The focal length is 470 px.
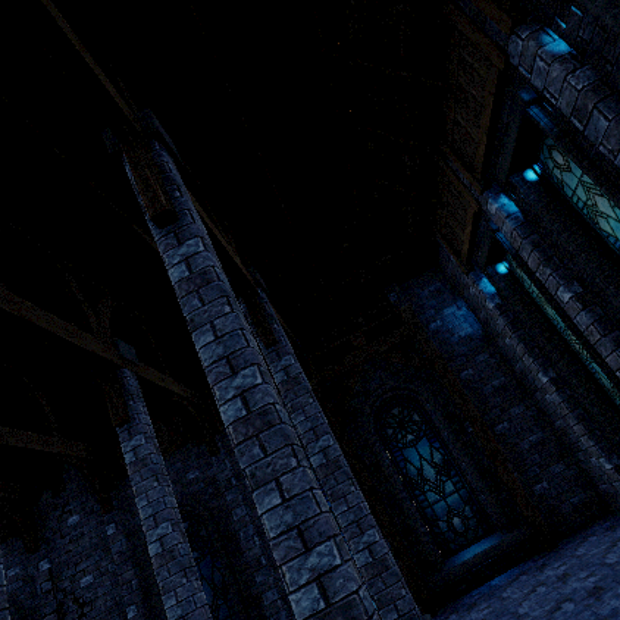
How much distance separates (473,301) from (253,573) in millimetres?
8263

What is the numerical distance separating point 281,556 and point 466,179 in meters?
7.08

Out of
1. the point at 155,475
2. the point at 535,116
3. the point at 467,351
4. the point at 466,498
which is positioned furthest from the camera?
the point at 467,351

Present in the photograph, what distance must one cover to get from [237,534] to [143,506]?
146 inches

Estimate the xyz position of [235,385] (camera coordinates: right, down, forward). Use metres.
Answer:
(-0.66, 0.69, 4.32)

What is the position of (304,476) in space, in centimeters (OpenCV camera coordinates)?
(-3, 140, 391)

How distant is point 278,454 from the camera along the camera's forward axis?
399cm

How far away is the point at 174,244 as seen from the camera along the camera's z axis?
513 centimetres

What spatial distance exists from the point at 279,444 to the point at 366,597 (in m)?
1.36

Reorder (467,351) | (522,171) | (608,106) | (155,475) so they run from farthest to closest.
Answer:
(467,351) > (155,475) > (522,171) > (608,106)

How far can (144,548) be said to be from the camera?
11270 mm

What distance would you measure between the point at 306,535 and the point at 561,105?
520 centimetres

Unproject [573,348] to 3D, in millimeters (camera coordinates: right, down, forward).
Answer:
(5082, 747, 8701)

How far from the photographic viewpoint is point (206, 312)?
185 inches

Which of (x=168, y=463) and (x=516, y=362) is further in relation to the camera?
(x=168, y=463)

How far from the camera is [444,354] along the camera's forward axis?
1175 centimetres

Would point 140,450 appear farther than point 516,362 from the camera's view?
No

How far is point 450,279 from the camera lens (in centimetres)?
1244

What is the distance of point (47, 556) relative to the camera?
12.0 meters

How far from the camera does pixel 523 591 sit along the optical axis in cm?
751

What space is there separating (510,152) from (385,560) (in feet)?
21.0

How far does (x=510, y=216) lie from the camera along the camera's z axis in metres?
7.68

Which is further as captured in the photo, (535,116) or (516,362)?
(516,362)
